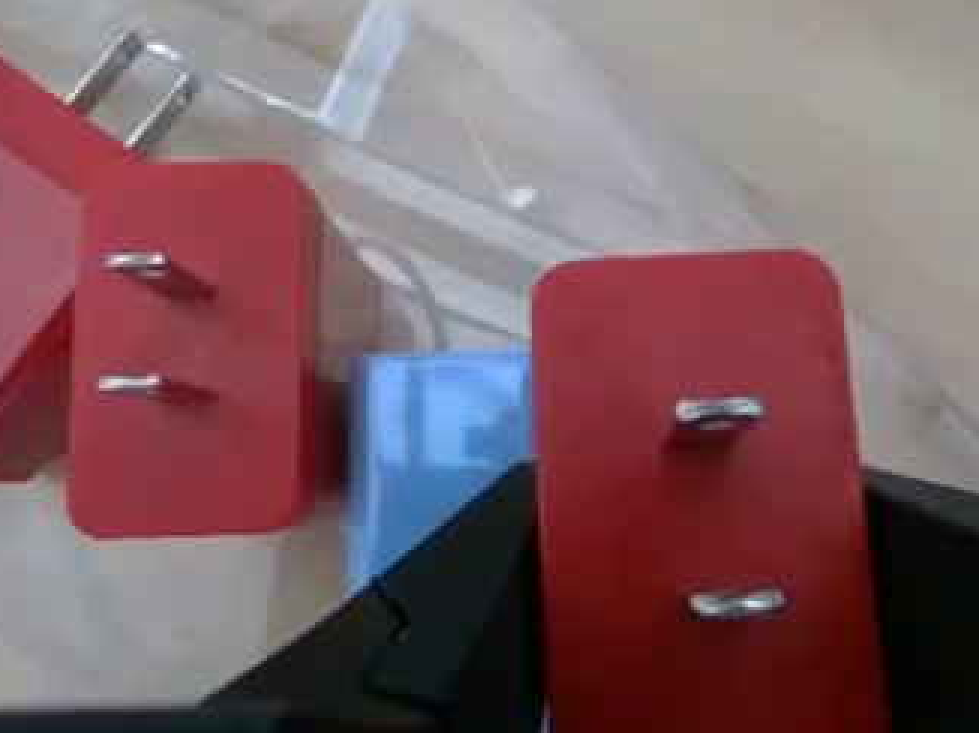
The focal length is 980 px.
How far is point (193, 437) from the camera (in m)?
0.12
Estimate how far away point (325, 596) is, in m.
0.17
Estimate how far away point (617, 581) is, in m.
0.08
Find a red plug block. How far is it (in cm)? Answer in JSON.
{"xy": [704, 521], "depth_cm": 8.2}
